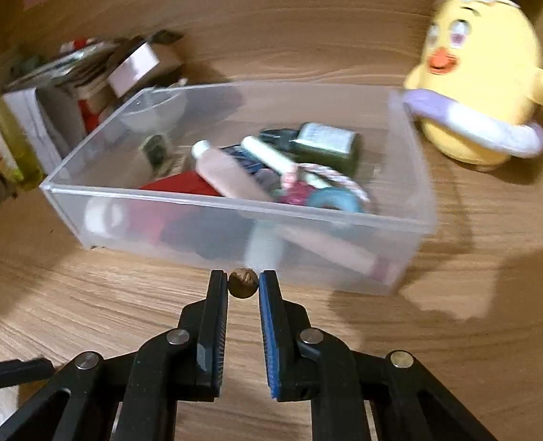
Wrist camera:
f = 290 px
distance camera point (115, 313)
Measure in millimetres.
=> 183 mm, roughly.
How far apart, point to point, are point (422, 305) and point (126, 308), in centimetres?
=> It comes to 20.5 cm.
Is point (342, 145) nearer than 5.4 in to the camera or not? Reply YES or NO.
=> NO
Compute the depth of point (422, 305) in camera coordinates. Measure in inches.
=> The camera is 6.7 in from point (422, 305).
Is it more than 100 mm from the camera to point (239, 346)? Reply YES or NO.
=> YES
